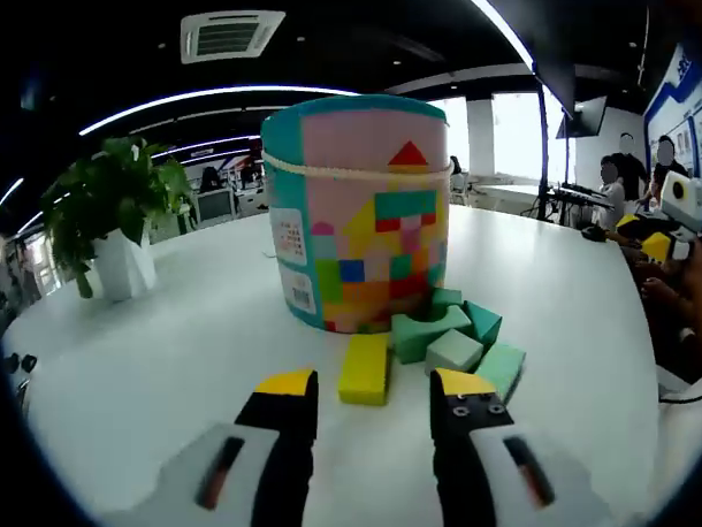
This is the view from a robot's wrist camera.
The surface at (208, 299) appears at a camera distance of 29.8 centimetres.
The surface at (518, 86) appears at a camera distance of 276.4 centimetres.
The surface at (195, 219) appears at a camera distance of 219.3 centimetres.
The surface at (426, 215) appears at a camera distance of 18.8 centimetres.
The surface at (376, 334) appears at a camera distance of 19.3 centimetres.
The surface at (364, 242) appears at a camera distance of 18.3 centimetres.
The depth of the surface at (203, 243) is 61.9 centimetres.
